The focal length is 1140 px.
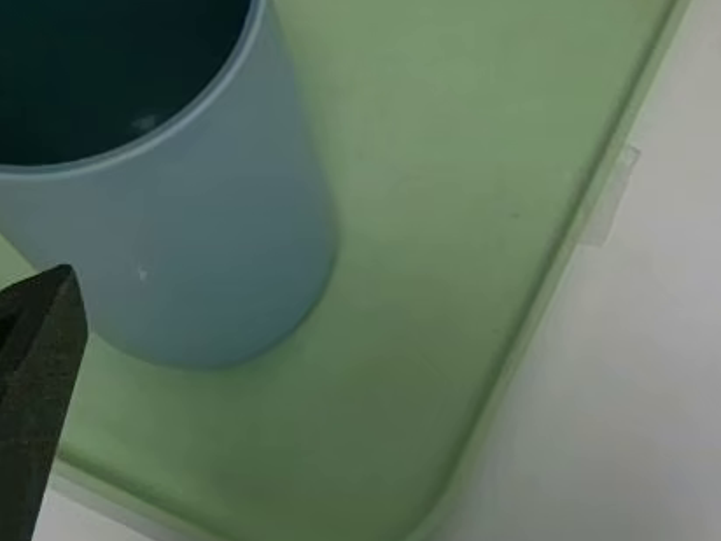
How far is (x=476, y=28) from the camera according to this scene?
32.1 centimetres

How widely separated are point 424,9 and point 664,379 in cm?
12.7

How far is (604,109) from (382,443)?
0.109m

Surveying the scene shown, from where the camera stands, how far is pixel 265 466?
0.273 metres

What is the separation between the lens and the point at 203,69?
10.78 inches

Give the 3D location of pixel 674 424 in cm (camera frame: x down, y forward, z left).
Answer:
(3.7, 26.5, -7.5)

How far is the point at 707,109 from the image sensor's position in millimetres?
302

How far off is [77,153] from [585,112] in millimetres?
131

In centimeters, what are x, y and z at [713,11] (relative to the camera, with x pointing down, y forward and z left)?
(-7.2, 31.6, -9.8)

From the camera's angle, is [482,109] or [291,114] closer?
[291,114]

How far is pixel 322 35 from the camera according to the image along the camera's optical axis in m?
0.327

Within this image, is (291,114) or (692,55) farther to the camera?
(692,55)

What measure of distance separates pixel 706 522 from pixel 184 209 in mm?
138

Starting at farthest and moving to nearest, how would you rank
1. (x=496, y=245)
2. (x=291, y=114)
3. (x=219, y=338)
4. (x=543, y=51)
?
(x=543, y=51)
(x=496, y=245)
(x=219, y=338)
(x=291, y=114)

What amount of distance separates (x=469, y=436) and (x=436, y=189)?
2.70 inches

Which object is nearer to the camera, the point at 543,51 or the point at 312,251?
the point at 312,251

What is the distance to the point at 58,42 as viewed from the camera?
0.255 metres

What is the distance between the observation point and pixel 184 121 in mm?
189

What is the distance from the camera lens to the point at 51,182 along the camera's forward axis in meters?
0.189

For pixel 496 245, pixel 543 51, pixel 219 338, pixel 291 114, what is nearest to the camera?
pixel 291 114

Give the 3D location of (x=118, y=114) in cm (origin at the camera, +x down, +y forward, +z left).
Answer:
(-3.7, 28.3, 5.9)

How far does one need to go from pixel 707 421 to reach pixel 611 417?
0.074ft

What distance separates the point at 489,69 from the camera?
315mm
